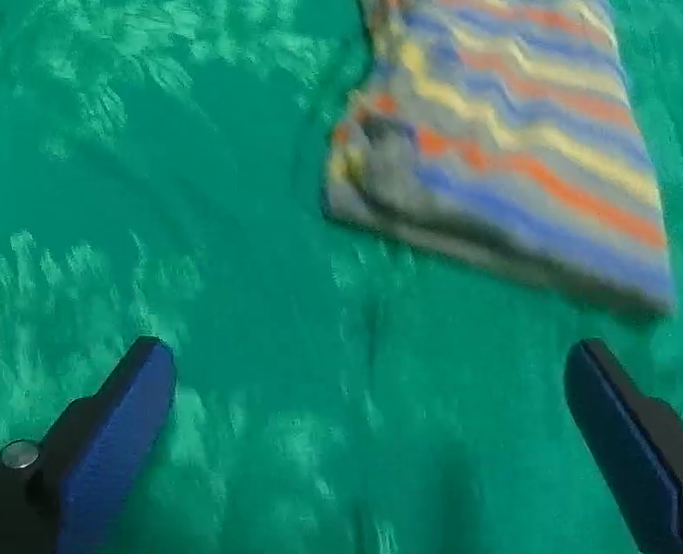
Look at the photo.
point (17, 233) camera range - 15.3 cm
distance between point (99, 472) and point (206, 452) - 7.2 cm
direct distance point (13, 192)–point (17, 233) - 1.7 cm
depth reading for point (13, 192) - 15.8 cm
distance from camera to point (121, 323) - 15.5 cm
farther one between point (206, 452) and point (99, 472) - point (206, 452)
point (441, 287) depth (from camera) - 20.6 cm
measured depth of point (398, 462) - 16.7 cm
